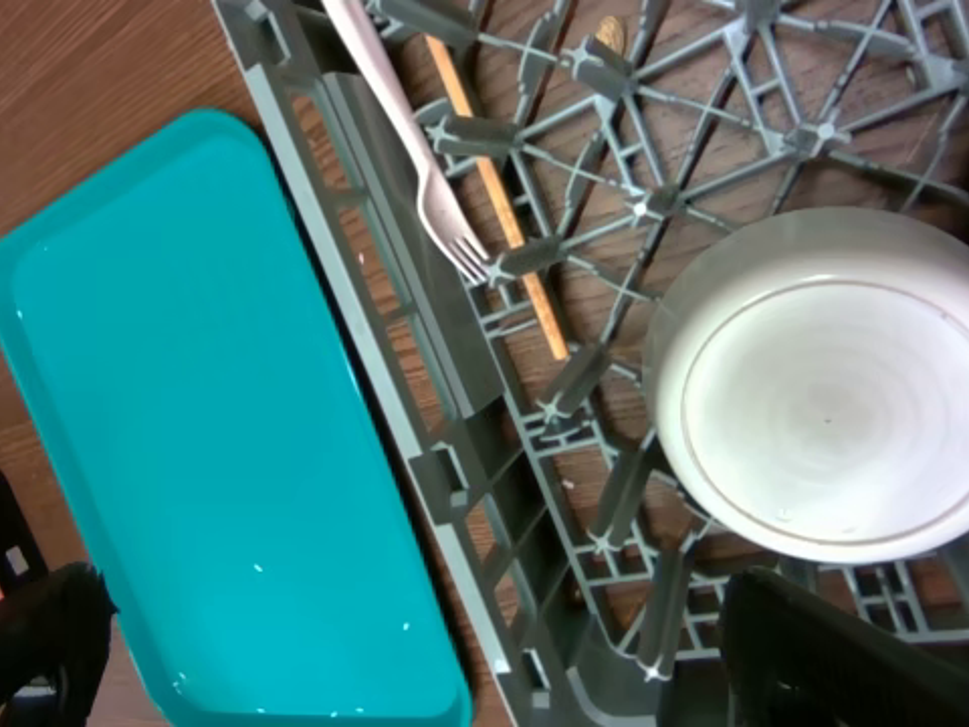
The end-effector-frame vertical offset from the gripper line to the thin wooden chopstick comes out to 8 cm up.
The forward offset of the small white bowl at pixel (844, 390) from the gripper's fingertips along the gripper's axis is 10 cm.
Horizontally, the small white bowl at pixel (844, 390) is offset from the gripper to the right.
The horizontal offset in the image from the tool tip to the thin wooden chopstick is 1 cm right.
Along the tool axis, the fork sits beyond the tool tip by 23 cm.
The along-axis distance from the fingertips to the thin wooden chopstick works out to 24 cm.
